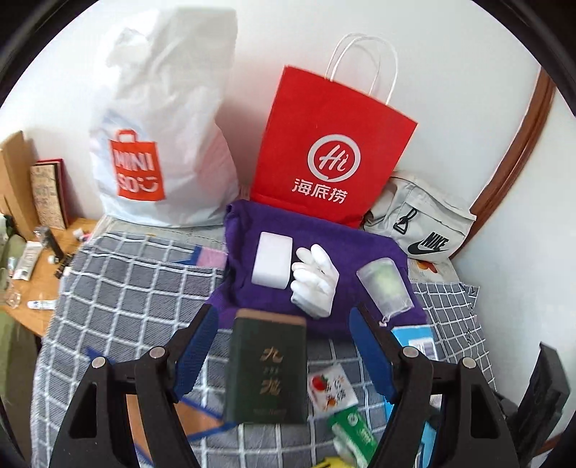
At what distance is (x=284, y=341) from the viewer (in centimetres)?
21.4

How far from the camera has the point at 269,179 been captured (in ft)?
1.161

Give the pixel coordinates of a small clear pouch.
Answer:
[383,284]

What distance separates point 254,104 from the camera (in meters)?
0.339

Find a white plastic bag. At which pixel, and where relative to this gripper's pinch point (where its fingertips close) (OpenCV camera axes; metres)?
[162, 119], offset (-0.129, -0.174, 0.048)

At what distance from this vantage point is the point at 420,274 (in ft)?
1.516

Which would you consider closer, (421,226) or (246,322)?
(246,322)

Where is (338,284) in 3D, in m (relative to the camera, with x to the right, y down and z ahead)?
(0.090, 0.057, 0.361)

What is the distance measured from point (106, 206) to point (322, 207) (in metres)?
0.397

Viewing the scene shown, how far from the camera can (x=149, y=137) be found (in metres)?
0.187

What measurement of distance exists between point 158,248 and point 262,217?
18.3 cm

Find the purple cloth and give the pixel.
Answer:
(324, 245)

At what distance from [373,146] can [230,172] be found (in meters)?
0.230

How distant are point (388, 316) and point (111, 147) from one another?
1.551ft

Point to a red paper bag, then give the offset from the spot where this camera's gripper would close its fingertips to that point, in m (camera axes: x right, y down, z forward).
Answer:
(331, 144), offset (0.071, -0.194, 0.171)

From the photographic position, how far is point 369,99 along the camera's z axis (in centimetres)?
24.4

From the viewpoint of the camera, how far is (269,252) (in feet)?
1.039

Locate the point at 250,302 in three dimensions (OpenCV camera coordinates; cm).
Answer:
(-4.5, 6.9, 28.9)

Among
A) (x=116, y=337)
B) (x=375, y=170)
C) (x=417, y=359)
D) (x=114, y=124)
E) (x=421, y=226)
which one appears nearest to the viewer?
(x=417, y=359)

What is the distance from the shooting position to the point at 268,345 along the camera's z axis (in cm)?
20.6

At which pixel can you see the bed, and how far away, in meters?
(119, 284), 0.243 meters

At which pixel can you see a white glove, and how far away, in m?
(315, 277), 0.297 m

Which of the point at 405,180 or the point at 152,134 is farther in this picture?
the point at 405,180
